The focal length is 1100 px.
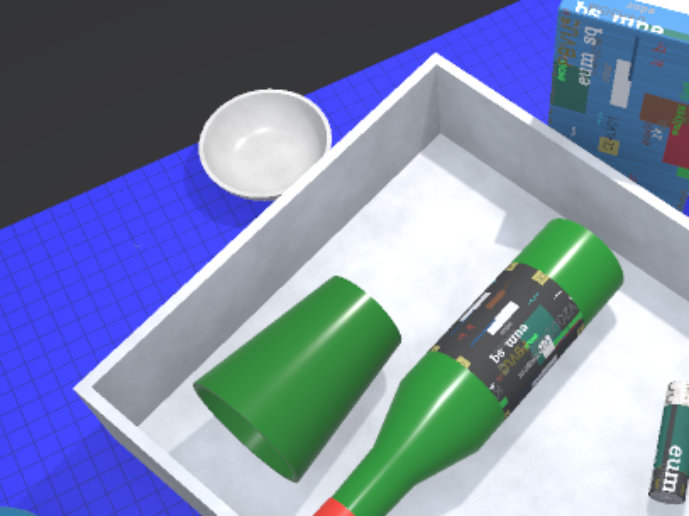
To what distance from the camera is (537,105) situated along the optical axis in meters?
0.767

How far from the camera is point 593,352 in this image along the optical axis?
2.182ft

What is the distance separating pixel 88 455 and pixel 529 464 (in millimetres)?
261

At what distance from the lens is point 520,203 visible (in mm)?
725

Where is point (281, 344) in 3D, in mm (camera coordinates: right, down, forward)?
(-34, 47, 608)

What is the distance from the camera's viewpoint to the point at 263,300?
0.704 m

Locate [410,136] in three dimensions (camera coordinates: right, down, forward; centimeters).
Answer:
(4.4, -8.0, 72.8)

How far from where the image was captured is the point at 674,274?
665 millimetres

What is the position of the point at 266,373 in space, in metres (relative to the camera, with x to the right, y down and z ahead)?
(-0.041, 0.062, 0.597)

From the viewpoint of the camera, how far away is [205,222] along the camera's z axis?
747 mm

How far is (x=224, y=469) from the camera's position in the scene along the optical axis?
654 mm

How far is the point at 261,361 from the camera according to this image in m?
0.603

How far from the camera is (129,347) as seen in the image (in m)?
0.620
